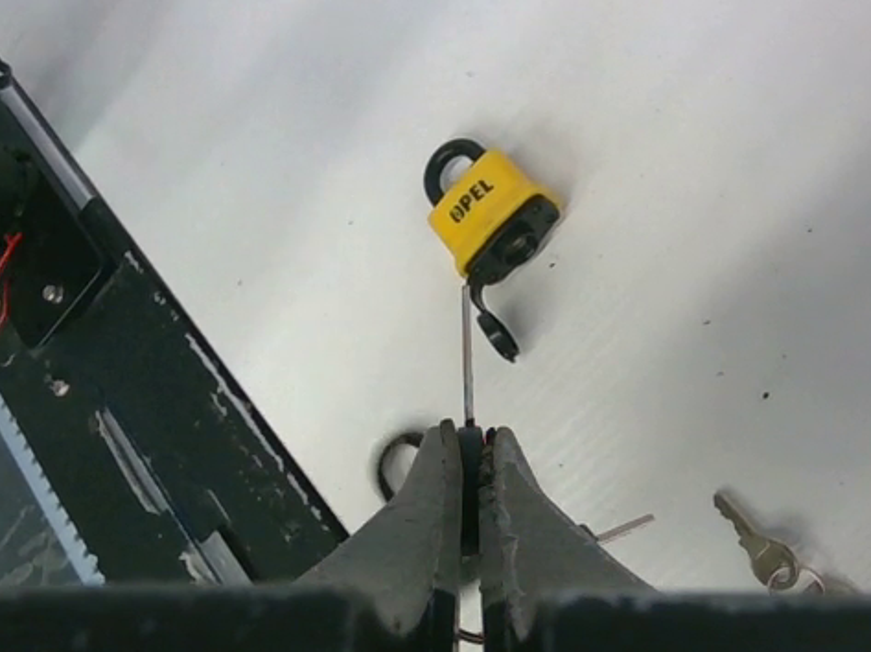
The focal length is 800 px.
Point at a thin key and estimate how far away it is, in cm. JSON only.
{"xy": [776, 566], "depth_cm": 28.4}
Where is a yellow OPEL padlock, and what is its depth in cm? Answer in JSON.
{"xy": [494, 216], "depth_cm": 32.3}
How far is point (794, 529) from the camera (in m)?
0.29
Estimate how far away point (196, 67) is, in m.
0.45
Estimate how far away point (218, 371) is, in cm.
40.1
